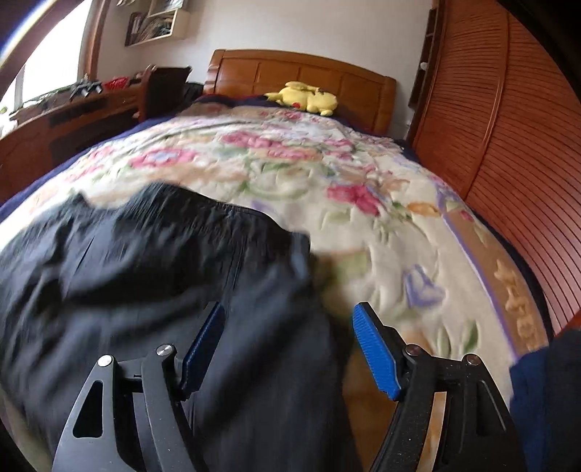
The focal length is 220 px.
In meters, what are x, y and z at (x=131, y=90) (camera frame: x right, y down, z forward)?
(-1.137, -1.215, 1.119)

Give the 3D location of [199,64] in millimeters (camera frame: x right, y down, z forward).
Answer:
(-700, -1577, 1348)

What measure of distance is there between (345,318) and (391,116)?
1.748 m

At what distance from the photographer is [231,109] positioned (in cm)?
124.9

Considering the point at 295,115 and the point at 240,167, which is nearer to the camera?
the point at 240,167

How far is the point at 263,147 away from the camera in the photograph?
0.735 meters

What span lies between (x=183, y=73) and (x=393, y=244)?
158.1cm

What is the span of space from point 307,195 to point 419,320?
13.24 inches

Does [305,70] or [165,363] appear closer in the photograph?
[165,363]

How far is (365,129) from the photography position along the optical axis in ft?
4.590

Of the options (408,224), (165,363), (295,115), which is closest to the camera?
(165,363)

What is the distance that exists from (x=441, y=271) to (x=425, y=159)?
1.038 m

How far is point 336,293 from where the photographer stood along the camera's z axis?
0.970 feet

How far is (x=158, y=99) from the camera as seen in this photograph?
3.288 ft

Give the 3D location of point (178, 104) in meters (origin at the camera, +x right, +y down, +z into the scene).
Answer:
(-0.706, -1.004, 1.207)

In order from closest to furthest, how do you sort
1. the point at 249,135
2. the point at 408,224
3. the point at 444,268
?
the point at 444,268, the point at 408,224, the point at 249,135

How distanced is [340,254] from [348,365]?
0.184 m

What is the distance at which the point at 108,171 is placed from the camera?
1.581 feet

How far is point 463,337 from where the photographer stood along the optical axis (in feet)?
0.771

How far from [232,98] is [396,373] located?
1.752 meters

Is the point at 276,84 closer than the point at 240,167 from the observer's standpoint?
No

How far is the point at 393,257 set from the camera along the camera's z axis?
362mm

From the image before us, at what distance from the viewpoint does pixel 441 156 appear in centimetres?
87.1
